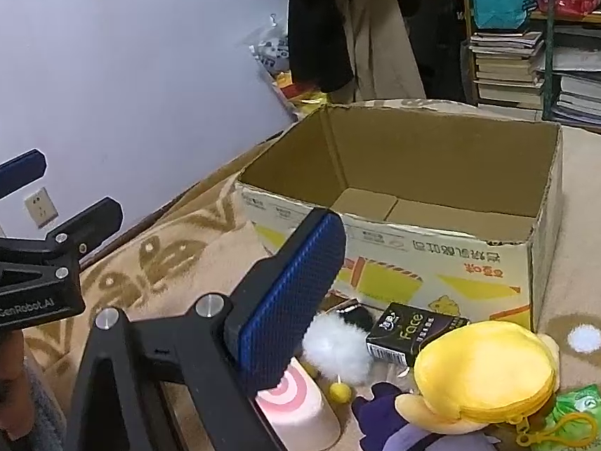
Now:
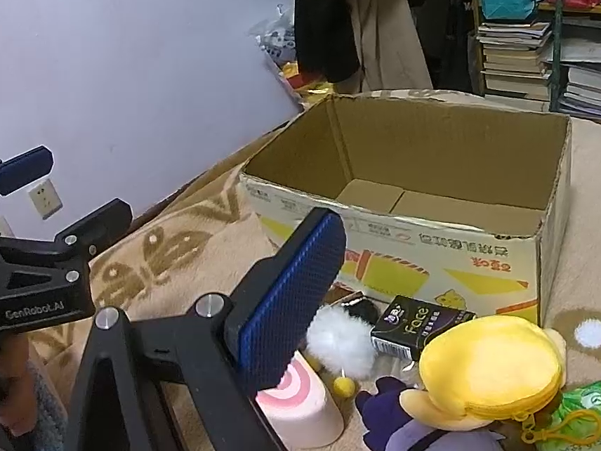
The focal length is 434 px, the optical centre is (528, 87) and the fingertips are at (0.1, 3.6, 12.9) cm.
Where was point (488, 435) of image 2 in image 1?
[483, 439]
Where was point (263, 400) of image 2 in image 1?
[262, 403]
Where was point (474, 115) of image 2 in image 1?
[466, 124]
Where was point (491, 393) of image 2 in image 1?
[486, 396]
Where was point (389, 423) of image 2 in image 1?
[385, 428]
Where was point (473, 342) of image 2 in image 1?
[467, 346]
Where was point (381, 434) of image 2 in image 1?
[377, 438]
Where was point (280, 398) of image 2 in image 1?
[277, 403]
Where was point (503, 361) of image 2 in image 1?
[497, 365]
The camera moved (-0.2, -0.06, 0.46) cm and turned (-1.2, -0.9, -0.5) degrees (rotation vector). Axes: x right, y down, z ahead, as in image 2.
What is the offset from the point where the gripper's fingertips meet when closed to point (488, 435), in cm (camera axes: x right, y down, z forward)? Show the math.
Same point in image 1: (483, 439)
Lens distortion: too large to triangulate
Depth ≈ 19.2 cm
Right of the camera ≈ -2.3 cm
Down from the camera ≈ 20.4 cm
Offset = (right, down, depth) − fingertips = (-2.3, 20.4, 19.2) − (0.1, 3.6, 12.9) = (-2.4, 16.8, 6.3) cm
Between the fingers? no
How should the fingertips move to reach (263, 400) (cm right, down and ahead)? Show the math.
Same point in image 1: (262, 403)
Lens distortion: too large to triangulate
Depth ≈ 17.3 cm
Right of the camera ≈ -16.0 cm
Down from the camera ≈ 19.0 cm
Offset = (right, down, depth) − fingertips = (-16.0, 19.0, 17.3) − (0.1, 3.6, 12.9) = (-16.1, 15.4, 4.4) cm
Between the fingers? no
